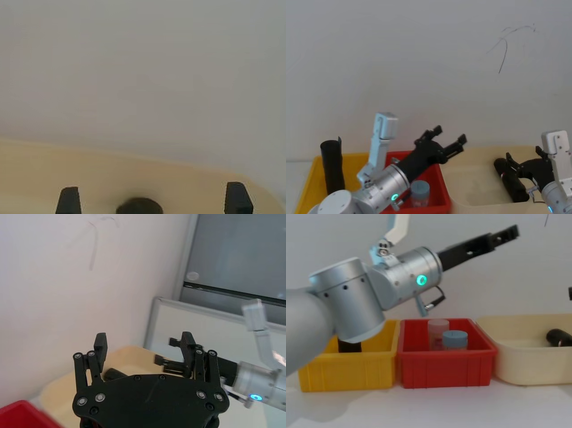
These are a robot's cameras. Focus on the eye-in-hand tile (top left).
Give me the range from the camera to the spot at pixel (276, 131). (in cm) 39 centimetres
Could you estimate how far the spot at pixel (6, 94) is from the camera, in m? 0.38 metres
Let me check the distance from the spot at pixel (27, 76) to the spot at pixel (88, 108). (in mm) 74 millimetres
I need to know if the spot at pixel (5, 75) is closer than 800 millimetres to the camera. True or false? true
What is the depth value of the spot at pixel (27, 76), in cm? 37 centimetres
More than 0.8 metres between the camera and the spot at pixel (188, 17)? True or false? false
